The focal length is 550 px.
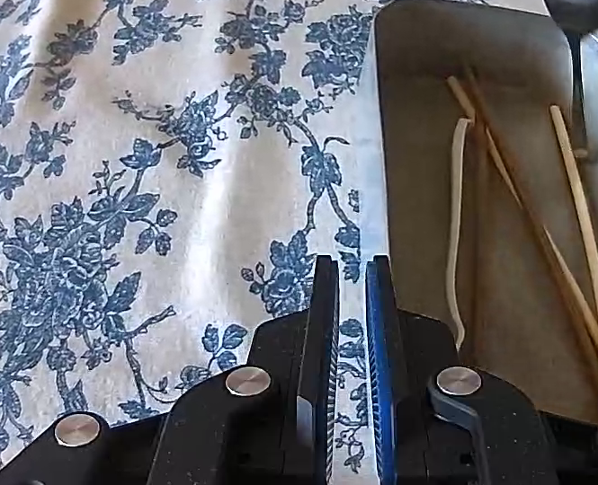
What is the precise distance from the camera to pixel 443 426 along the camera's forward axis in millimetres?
78

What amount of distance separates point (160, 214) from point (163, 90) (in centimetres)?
7.0

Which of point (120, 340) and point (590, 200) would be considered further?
point (590, 200)

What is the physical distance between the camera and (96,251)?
219 mm

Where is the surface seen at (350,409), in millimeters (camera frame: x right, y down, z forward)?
(18, 62, 198)

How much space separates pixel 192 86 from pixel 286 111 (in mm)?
49

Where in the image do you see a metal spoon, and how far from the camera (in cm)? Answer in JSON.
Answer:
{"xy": [576, 63], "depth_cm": 23.6}

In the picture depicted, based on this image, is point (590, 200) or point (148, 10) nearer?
point (590, 200)

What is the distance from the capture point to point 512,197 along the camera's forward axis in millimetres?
245

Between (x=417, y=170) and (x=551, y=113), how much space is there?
8.9 cm

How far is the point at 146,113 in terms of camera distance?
252 millimetres

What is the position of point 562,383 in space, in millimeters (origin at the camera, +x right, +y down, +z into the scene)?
(106, 62, 206)

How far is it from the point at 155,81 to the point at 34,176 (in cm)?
7.8

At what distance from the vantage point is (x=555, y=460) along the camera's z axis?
7.0 centimetres

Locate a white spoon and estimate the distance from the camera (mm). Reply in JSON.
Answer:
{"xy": [456, 207], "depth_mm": 228}

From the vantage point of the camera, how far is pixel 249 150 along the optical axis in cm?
24.6

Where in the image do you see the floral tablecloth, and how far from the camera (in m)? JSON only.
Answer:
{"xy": [84, 108], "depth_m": 0.248}

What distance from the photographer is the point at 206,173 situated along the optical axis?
24.0 centimetres

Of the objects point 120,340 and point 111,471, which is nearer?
point 111,471

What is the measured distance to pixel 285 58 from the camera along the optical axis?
27.6 centimetres
